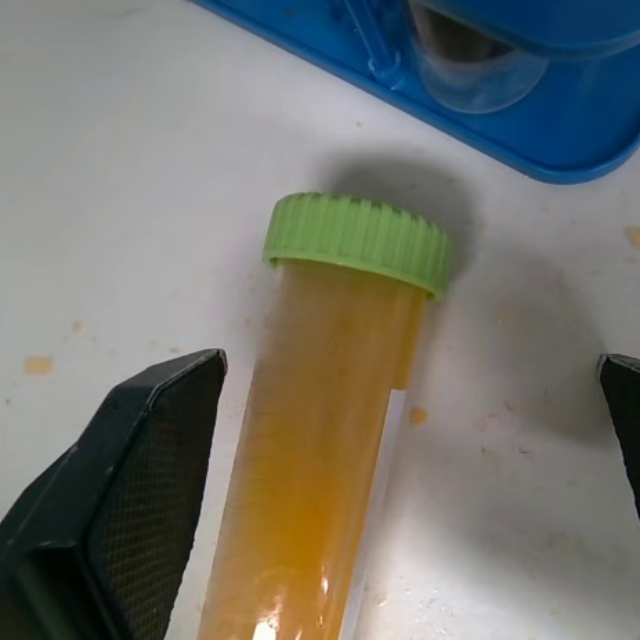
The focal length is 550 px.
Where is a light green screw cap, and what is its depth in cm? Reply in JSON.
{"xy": [368, 235], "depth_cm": 9.3}
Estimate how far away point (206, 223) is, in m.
0.132
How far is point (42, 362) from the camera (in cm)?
14.0
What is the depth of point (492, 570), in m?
0.105
